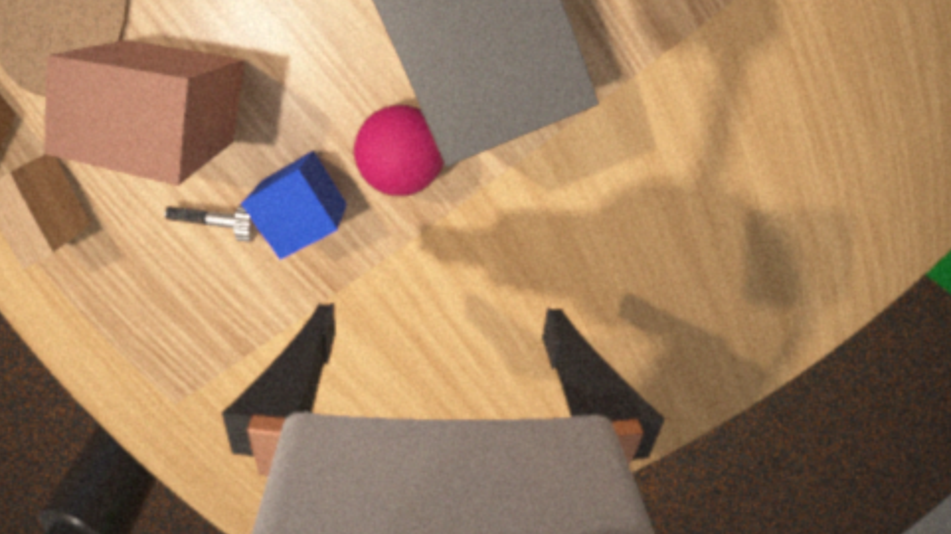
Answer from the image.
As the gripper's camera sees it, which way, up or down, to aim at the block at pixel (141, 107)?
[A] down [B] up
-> [B]
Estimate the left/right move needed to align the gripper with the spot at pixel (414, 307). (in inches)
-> 0.4 in to the left
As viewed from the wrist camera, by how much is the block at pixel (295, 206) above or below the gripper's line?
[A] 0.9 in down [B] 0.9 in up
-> [B]
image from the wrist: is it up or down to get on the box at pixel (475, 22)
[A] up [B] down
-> [A]
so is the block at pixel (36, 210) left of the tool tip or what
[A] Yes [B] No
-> [A]
